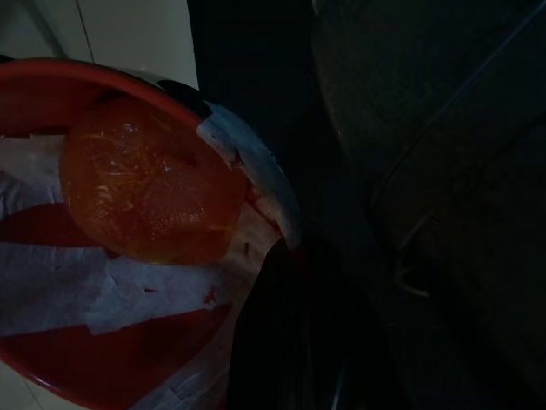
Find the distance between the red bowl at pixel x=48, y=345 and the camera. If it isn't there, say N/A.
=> 13.4 centimetres or so.
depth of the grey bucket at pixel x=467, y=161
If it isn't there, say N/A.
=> N/A
